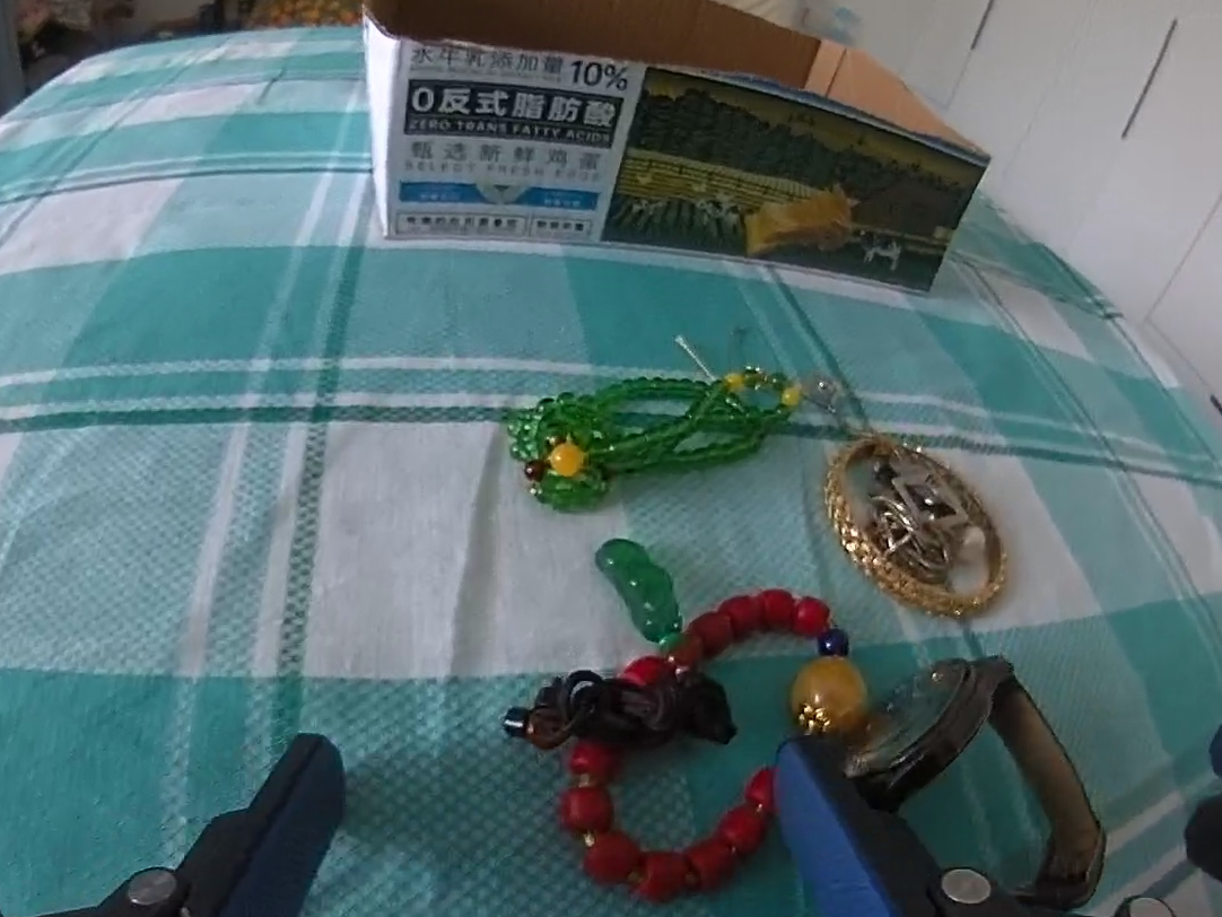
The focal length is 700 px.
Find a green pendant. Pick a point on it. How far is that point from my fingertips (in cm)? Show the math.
Where the fingertips would meet: pixel (555, 743), depth ≈ 13.1 cm
Green pendant: pixel (637, 587), depth ≈ 15.3 cm
Forward = object depth − fingertip depth = 15.3 − 13.1 = 2.2 cm
Right of the fingertips ≈ 1.8 cm
Down from the fingertips ≈ -2.9 cm
Straight-line distance = √(forward² + right² + down²) = √(2.2² + 1.8² + (-2.9)²) = 4.1 cm
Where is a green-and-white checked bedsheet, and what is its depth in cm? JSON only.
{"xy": [113, 548], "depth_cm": 14.0}
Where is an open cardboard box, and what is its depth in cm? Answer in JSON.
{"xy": [655, 141], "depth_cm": 22.6}
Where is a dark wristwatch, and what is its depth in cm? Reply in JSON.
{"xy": [942, 728], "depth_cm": 11.0}
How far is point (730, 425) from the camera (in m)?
0.199
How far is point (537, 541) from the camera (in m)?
0.165
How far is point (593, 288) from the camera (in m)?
0.241
